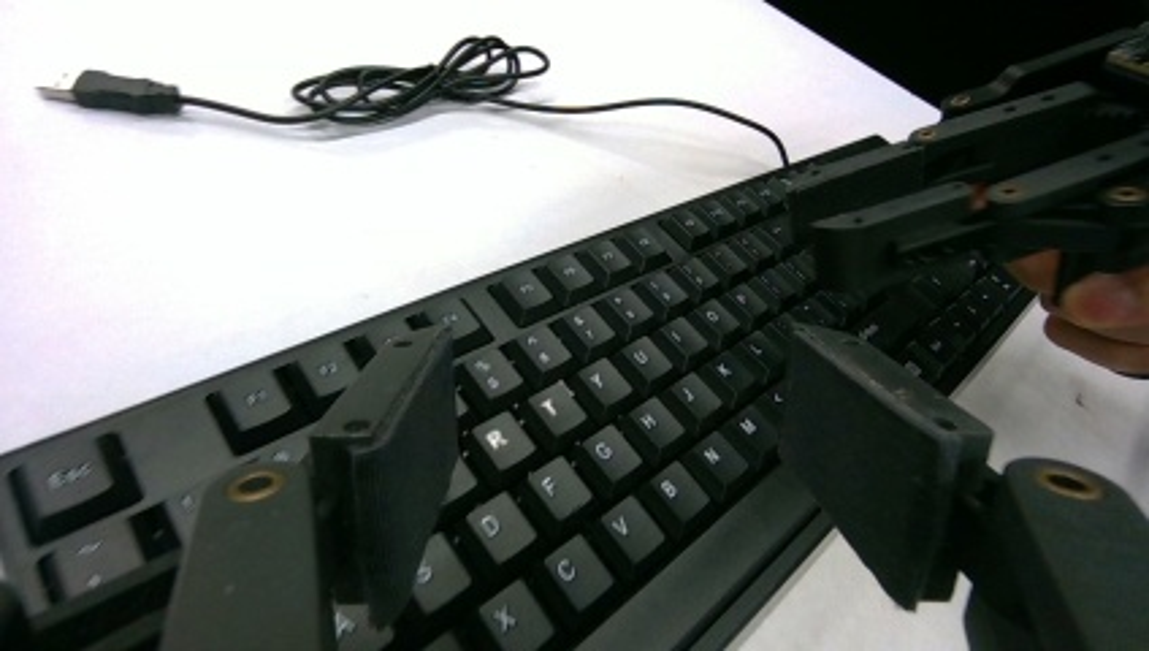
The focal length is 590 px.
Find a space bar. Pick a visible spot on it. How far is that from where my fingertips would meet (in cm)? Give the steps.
Where the fingertips would meet: at (624, 365), depth ≈ 11.4 cm
Space bar: at (667, 614), depth ≈ 14.2 cm
Ahead = object depth − fingertip depth = 14.2 − 11.4 = 2.8 cm
Right of the fingertips ≈ 1.3 cm
Down from the fingertips ≈ 6.3 cm
Distance = √(ahead² + right² + down²) = √(2.8² + 1.3² + 6.3²) = 7.0 cm
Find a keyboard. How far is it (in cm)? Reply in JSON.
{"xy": [627, 527], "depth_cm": 15.2}
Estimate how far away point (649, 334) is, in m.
0.20
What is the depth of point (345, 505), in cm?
6.3
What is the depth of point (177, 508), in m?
0.12
